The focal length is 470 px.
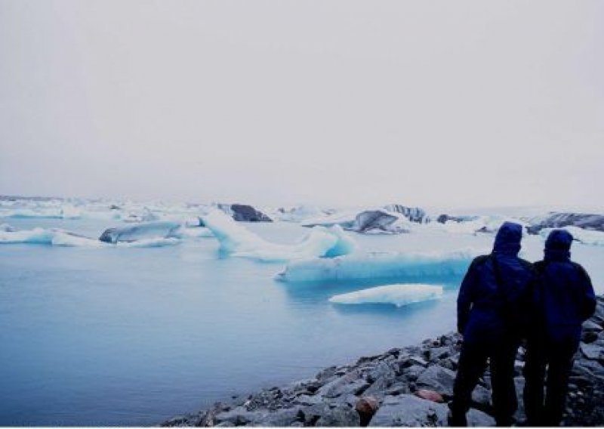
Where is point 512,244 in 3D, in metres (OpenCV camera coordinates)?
(0.81, 0.11, 1.81)

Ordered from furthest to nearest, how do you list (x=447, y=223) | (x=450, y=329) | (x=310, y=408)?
(x=447, y=223), (x=450, y=329), (x=310, y=408)

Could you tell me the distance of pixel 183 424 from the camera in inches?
107

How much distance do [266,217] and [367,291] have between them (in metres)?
24.7

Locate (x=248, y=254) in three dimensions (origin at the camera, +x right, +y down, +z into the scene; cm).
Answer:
(-134, 100, 1191)

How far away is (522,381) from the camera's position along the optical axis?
2395mm

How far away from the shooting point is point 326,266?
811 cm

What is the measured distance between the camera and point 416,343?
4.68 metres

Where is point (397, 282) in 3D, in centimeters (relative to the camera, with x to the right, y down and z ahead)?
(168, 120, 830)

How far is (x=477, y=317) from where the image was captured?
70.7 inches

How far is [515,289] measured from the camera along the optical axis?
1.77m

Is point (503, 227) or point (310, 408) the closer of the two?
point (503, 227)

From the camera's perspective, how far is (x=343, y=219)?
22750mm

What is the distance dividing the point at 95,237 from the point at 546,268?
16.7m

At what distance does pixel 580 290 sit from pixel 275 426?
145 centimetres

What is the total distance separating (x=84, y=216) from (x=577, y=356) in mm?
29817

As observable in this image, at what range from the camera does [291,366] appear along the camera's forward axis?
3.96m

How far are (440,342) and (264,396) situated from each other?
1.72 m

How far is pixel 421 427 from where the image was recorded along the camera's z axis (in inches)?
75.7

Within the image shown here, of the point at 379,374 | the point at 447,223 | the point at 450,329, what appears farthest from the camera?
the point at 447,223

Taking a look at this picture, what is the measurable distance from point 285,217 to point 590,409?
3457 cm

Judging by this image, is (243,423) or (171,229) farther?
(171,229)
